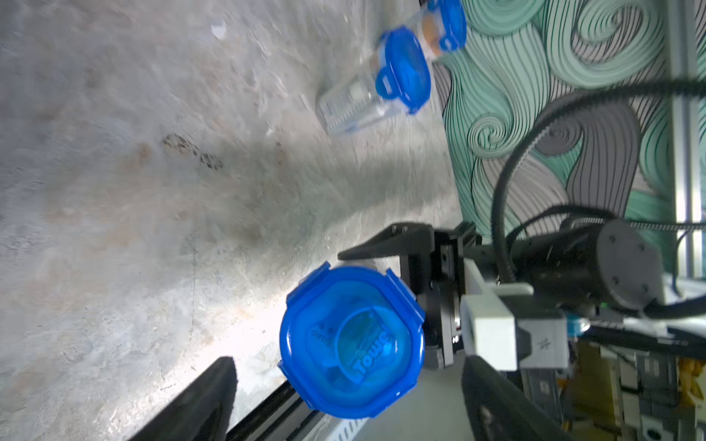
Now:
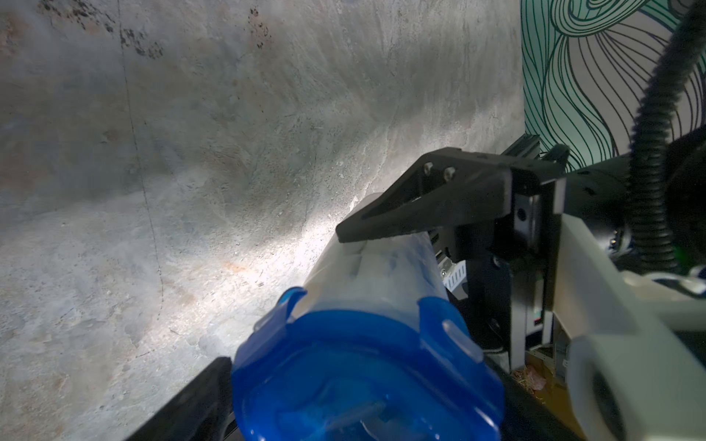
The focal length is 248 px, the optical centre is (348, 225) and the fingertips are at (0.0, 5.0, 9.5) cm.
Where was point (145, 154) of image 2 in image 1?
[200, 227]
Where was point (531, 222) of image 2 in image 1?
[449, 262]
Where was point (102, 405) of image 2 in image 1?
[124, 433]
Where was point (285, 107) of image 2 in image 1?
[292, 199]
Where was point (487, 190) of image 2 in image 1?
[421, 235]
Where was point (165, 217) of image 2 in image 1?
[204, 272]
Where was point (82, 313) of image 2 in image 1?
[132, 345]
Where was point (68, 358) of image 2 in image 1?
[113, 384]
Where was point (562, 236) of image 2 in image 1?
[464, 270]
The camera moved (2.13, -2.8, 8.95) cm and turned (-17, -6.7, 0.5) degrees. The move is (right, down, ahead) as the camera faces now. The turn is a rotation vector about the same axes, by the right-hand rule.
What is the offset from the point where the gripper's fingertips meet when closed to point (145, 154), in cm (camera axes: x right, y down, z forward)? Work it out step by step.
Same point in image 1: (200, 227)
Lens distortion: small
With the camera's turn undone = (200, 227) rotated by (17, 6.7, -0.5) degrees = (232, 155)
Disparity in x = 232 − 145 = 87 px
Pixels from centre = 232 − 348 = -116 px
Depth = (focal length × move right − pixels from centre × move ahead) / disparity = (248 × 2.13 − (-116) × 8.95) / 87 = (528.24 − (-1038.2)) / 87 = 1566.44 / 87 = 18.0 cm
Right of the camera ≈ -14.8 cm
Down from the camera ≈ -4.9 cm
From the fingertips = (right, down, depth) − fingertips = (-14.8, -4.9, 18.0) − (0.0, 5.0, 9.5) = (-14.8, -9.9, 8.5) cm
Is that point where the fingertips would close? no
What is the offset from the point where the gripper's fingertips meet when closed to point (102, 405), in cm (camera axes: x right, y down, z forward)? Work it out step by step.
Same point in image 1: (124, 433)
Lens distortion: small
With the camera's turn undone = (124, 433) rotated by (17, 6.7, -0.5) degrees = (203, 321)
Disparity in x = 203 − 102 = 101 px
Pixels from centre = 203 − 348 = -145 px
Depth = (focal length × move right − pixels from centre × move ahead) / disparity = (248 × 2.13 − (-145) × 8.95) / 101 = (528.24 − (-1297.75)) / 101 = 1825.99 / 101 = 18.1 cm
Right of the camera ≈ -18.1 cm
Down from the camera ≈ 12.4 cm
From the fingertips = (right, down, depth) − fingertips = (-18.1, 12.4, 18.1) − (0.0, 5.0, 9.5) = (-18.1, 7.4, 8.6) cm
Is that point where the fingertips would close? no
